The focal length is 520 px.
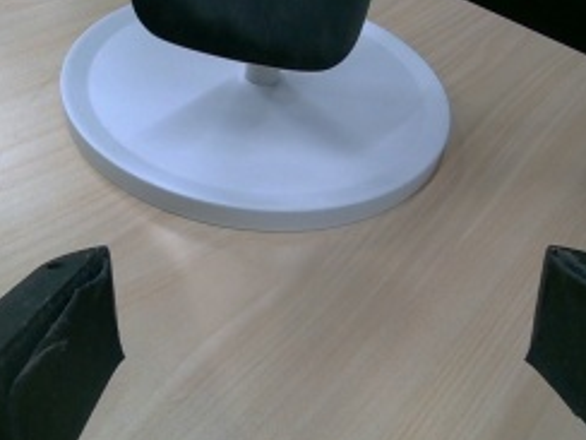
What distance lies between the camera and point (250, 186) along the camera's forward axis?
0.23 m

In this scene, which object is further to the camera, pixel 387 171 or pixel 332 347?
pixel 387 171

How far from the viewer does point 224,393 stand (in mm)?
173

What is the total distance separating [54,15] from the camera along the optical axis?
0.32m

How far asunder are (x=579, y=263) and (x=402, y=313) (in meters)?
0.12

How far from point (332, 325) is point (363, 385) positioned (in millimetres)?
26

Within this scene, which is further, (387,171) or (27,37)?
(27,37)

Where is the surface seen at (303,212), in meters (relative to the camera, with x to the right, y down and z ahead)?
(0.004, -0.003, 0.222)

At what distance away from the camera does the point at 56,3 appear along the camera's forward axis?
0.33 m

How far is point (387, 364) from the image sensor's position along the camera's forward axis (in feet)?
0.62

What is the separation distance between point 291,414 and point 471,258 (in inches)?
4.37

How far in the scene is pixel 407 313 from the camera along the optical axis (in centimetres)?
20.6

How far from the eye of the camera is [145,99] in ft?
0.85

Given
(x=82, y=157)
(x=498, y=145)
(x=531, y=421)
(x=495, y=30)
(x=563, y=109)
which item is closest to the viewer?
(x=531, y=421)

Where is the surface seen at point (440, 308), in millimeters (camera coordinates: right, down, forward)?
(59, 36, 210)

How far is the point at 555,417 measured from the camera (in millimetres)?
185

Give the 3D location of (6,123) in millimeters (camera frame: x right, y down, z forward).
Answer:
(-140, -47, 249)

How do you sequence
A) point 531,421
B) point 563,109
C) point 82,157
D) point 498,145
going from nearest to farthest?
point 531,421 < point 82,157 < point 498,145 < point 563,109

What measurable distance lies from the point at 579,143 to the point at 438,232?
0.13 metres

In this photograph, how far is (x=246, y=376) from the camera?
7.00 inches

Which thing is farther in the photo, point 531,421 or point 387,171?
point 387,171

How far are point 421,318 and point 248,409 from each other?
0.256ft

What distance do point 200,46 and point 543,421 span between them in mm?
189
